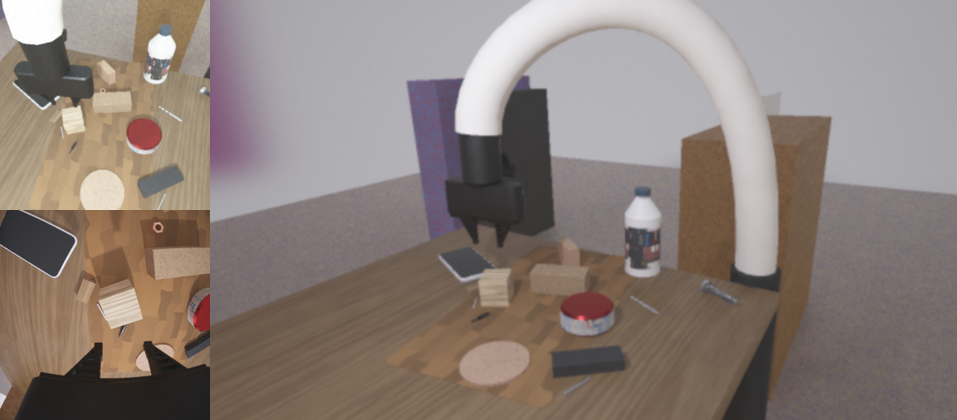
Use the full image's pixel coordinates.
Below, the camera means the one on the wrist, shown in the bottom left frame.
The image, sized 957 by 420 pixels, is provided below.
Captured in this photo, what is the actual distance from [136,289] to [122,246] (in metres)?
0.074

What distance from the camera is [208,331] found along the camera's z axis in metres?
0.259

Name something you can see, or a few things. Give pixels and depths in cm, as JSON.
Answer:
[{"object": "box", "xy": [177, 261], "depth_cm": 14.6}, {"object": "can", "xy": [205, 309], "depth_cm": 18.8}, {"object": "nut", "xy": [160, 226], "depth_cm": 15.2}, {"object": "block", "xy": [85, 290], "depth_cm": 20.0}, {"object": "plug", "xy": [122, 329], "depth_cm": 24.3}, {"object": "cube", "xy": [119, 303], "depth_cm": 17.0}]

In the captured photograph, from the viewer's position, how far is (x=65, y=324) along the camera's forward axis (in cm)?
24.9

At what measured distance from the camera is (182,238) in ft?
0.533

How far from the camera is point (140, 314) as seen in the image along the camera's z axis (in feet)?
0.584

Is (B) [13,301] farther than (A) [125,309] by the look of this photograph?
Yes

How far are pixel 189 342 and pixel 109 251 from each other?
27.6 cm

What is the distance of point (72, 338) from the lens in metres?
0.266

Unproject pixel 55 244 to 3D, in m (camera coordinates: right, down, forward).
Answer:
(-0.075, -0.105, 0.167)

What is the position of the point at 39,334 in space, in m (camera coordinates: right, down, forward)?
(-0.146, 0.047, 0.267)

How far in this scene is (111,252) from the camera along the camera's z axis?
181 mm

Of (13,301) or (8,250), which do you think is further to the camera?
(13,301)

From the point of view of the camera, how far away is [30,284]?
20.8cm

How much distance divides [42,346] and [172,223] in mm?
366

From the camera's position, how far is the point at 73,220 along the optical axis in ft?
0.511

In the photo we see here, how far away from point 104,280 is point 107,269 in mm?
19
